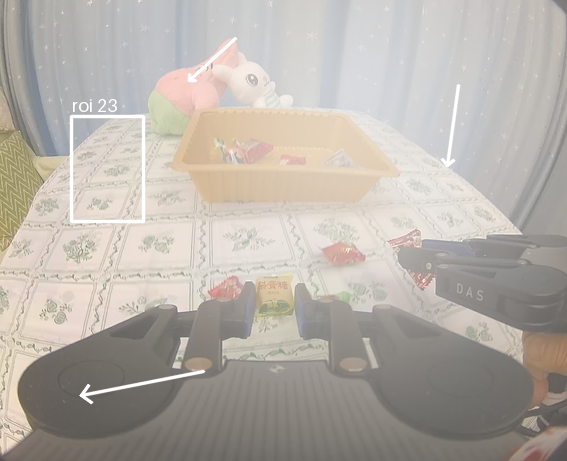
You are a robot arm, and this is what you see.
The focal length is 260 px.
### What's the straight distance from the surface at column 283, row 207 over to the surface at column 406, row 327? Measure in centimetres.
~25.6 cm

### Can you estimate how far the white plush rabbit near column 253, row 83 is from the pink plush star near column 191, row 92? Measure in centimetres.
About 12.9 cm, straight-line.

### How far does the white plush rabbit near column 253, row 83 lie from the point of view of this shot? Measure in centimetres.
Close to 47.8 cm.

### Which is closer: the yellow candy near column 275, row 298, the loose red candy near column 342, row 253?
Closer: the yellow candy

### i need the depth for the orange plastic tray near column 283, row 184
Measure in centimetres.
Roughly 30.4 cm.

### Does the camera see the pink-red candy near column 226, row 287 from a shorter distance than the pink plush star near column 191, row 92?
yes

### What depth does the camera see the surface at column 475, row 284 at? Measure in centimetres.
The camera is 11.7 cm from the surface at column 475, row 284.

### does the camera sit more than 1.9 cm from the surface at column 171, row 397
yes

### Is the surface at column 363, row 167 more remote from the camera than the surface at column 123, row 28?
no

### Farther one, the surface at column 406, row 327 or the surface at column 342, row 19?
Farther: the surface at column 342, row 19

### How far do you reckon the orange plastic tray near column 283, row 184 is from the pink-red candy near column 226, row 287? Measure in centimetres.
About 14.3 cm.

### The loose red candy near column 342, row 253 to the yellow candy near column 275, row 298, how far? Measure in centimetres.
~12.5 cm

